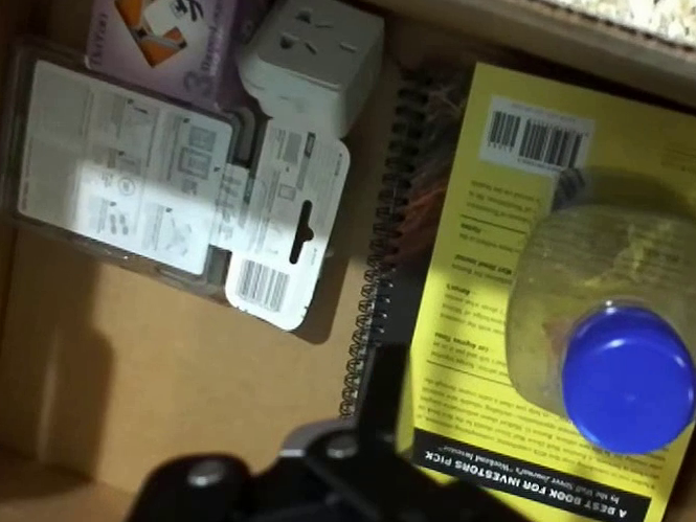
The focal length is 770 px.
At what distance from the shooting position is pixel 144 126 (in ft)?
1.306

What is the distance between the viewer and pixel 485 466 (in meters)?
0.375

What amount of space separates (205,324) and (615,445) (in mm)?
297

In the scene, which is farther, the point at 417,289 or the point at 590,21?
the point at 417,289

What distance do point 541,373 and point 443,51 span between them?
0.676ft

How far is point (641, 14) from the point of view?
340mm

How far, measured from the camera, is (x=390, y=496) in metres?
0.100

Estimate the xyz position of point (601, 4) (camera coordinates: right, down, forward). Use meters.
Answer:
(0.116, -0.118, 0.345)

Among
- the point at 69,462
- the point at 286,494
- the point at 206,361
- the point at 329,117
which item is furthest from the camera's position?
the point at 69,462

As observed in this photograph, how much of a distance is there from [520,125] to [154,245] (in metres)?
0.196

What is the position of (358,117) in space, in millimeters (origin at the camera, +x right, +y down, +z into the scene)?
(6, -70, 382)

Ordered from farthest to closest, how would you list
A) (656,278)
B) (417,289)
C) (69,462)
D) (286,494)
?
(69,462)
(417,289)
(656,278)
(286,494)

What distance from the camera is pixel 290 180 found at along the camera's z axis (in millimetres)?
383

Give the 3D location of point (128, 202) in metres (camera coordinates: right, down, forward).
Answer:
(-0.107, -0.029, 0.410)

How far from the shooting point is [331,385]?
41.9cm

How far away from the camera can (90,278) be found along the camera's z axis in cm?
44.8

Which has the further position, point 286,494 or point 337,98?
point 337,98

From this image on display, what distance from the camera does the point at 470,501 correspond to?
0.305 feet

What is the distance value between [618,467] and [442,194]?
6.25 inches

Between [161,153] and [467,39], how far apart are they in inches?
6.22

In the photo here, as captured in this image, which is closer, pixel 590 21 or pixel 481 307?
pixel 590 21

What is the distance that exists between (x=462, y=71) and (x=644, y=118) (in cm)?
9.1

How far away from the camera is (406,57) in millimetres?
371
